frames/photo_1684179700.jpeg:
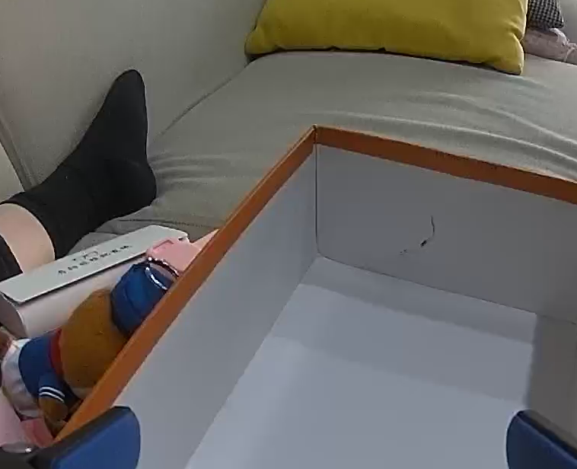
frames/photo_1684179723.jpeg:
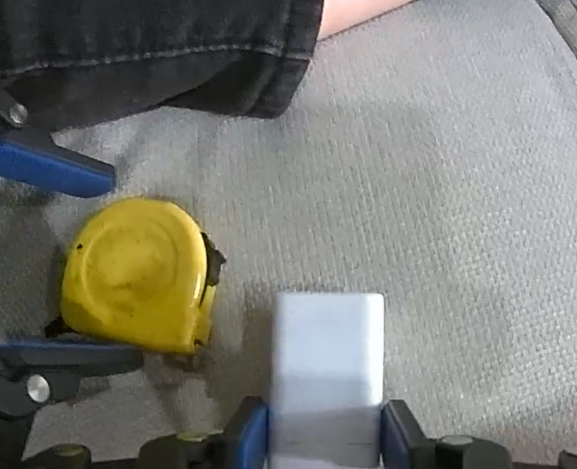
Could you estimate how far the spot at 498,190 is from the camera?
21.3 centimeters
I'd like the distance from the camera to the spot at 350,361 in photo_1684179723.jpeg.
13.5 centimeters
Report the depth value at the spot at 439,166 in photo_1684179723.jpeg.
21.7 centimeters
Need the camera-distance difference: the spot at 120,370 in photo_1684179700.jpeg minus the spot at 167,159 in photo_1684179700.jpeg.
-37.3 centimeters
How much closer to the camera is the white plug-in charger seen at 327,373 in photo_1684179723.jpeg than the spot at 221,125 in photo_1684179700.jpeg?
50.9 centimeters
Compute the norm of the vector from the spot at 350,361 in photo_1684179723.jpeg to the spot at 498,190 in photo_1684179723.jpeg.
11.4 centimeters
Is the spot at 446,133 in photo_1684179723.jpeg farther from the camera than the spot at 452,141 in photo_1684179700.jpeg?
No
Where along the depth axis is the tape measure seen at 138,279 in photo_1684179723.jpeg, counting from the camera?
18.3 centimeters
